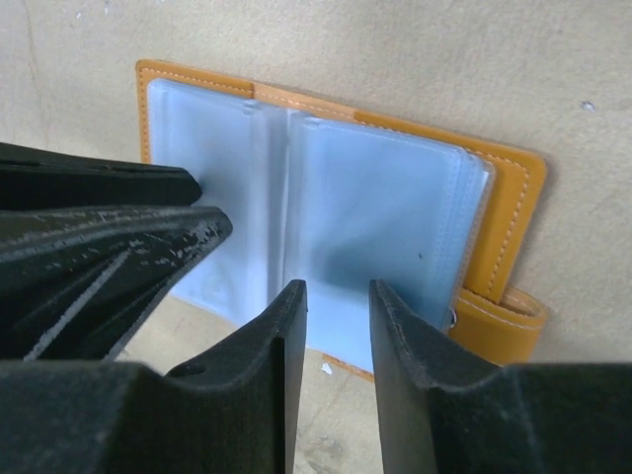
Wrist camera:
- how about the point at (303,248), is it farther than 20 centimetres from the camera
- Nope.
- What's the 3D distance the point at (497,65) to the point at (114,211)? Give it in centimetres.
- 11.3 centimetres.
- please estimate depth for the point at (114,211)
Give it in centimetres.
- 12.6 centimetres.
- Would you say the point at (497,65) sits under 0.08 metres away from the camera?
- Nope.
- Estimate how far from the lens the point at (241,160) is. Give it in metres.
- 0.158 metres.
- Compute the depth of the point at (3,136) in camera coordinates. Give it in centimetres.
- 26.9 centimetres.
